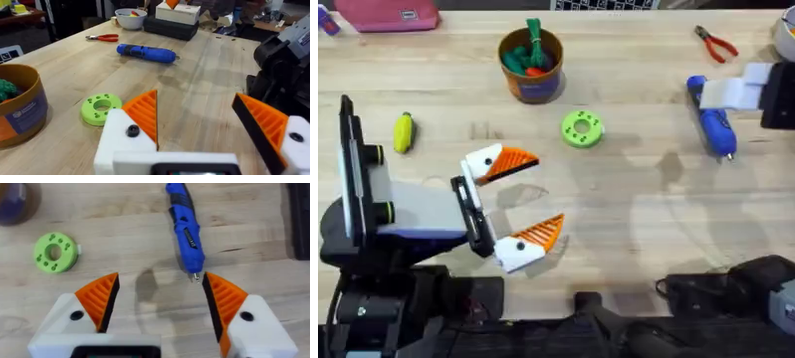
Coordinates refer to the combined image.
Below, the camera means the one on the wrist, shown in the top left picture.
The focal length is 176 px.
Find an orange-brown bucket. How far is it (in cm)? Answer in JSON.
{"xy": [22, 105], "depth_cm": 28.2}
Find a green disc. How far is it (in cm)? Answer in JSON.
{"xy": [101, 108], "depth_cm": 40.2}
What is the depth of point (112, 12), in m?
2.866
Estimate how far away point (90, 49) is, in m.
0.652
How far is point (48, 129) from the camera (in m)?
0.348
